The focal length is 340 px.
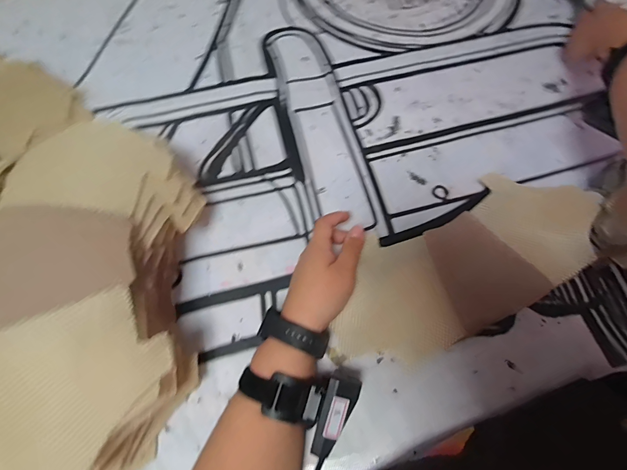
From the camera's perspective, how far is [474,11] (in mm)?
567

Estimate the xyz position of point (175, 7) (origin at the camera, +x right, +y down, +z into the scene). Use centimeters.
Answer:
(-23.7, -39.0, 57.9)

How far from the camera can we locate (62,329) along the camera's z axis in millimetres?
254

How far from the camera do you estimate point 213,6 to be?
1.879 feet

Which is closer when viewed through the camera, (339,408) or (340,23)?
(339,408)

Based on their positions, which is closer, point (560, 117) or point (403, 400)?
point (403, 400)

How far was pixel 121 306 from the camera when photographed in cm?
27.3

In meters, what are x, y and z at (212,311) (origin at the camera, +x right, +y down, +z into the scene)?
(-0.113, 0.085, 0.375)

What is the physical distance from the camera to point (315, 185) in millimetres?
437

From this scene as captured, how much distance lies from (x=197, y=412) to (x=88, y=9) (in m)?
0.676

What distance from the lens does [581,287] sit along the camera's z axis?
388 mm

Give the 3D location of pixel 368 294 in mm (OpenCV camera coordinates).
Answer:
(59, 64, 366)

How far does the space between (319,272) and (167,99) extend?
1.187ft

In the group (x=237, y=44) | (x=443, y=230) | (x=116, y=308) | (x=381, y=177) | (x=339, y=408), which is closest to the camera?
(x=116, y=308)

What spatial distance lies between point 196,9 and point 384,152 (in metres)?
0.417

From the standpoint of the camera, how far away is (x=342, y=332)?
0.358 m

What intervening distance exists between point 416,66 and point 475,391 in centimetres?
44.8

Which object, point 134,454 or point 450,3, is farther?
point 450,3

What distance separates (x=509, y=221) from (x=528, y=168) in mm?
106

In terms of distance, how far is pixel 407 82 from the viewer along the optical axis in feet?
1.643

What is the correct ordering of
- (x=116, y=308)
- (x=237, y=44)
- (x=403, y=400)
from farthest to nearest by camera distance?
(x=237, y=44) > (x=403, y=400) > (x=116, y=308)

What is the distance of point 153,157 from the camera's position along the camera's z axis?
350 mm

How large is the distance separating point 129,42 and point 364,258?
51.9 centimetres
